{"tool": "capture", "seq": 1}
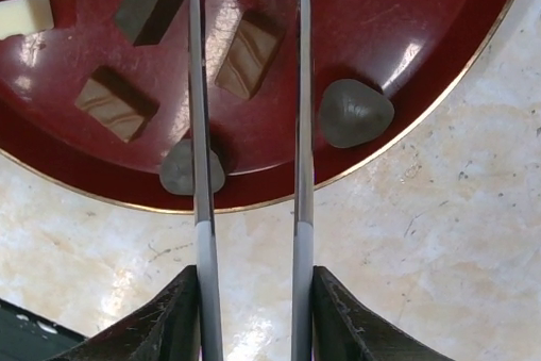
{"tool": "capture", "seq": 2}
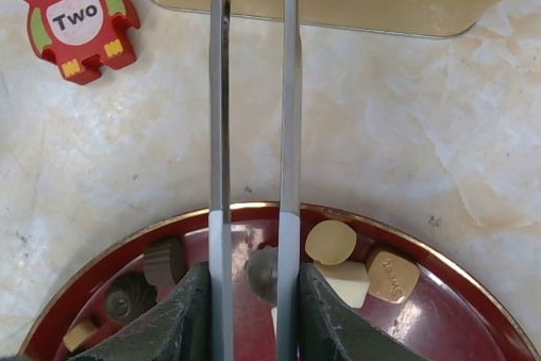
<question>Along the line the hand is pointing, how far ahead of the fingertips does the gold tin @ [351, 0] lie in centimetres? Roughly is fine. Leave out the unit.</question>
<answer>12</answer>
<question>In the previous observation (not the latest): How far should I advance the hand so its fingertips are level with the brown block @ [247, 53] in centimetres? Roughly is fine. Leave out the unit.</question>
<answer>11</answer>
